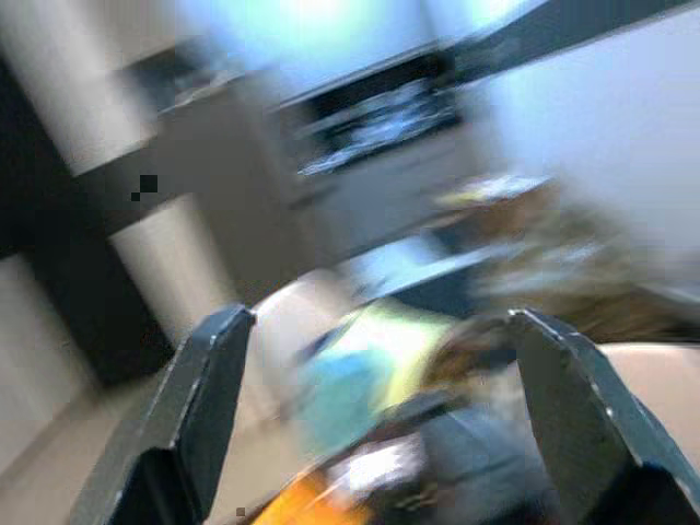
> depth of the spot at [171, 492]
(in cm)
The depth is 7.0 cm.
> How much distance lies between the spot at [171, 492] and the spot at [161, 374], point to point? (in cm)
About 2.0 cm.
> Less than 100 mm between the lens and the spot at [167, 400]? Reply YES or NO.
YES
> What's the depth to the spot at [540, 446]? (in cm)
That's 9.2 cm.
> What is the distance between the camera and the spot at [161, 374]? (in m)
0.080 m, roughly.
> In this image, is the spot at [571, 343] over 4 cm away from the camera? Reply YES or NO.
YES
